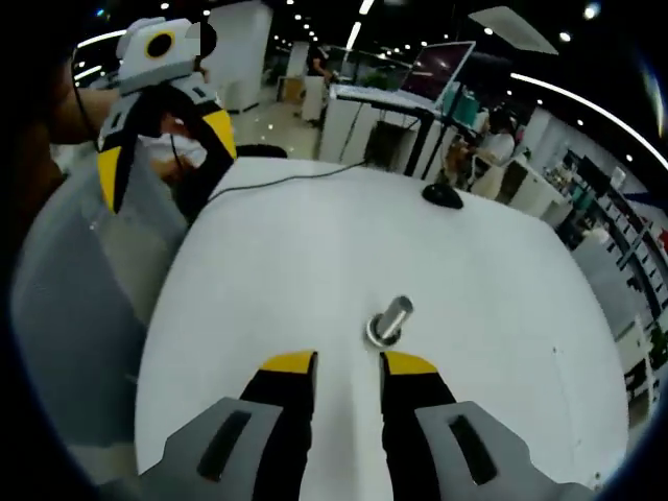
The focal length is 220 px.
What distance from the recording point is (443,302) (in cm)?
26.2

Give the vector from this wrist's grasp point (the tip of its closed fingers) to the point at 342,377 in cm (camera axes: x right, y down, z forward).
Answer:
(-0.3, 5.0, 5.5)

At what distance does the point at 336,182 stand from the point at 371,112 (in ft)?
5.198

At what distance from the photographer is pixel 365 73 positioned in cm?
301.8

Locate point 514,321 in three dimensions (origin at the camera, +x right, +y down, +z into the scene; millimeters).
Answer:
(268, 104, 256)

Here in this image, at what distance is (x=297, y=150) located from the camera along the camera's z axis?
2.294 meters

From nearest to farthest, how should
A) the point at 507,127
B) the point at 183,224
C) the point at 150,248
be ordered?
1. the point at 150,248
2. the point at 183,224
3. the point at 507,127

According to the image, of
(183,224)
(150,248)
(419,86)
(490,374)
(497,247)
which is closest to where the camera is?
(490,374)

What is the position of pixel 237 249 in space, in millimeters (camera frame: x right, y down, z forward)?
(-131, -6, 258)

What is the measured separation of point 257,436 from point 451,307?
272 millimetres

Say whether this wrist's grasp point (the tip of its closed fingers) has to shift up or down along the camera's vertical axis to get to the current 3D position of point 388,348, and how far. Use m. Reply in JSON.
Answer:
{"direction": "down", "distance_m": 0.033}

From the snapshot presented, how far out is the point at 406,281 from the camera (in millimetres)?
275

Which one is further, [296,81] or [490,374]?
[296,81]

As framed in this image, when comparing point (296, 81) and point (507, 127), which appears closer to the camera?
point (507, 127)

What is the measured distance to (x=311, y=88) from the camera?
8.728ft

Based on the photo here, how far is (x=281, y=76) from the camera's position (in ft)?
10.915

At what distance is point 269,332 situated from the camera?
0.197m

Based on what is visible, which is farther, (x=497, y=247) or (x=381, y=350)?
(x=497, y=247)

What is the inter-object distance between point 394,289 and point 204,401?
0.240 m

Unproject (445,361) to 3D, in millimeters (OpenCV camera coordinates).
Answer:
(114, 117, 204)

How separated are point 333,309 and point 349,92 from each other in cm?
49.6

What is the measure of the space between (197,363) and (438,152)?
2253 mm

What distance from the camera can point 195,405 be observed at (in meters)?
0.128

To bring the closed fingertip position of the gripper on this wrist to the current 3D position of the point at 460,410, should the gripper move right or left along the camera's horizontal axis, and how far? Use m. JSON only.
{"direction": "right", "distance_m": 0.035}

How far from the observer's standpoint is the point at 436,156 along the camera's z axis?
1.845 meters

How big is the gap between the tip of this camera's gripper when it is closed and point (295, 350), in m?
0.085

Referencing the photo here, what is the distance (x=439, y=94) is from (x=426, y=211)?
30.7cm
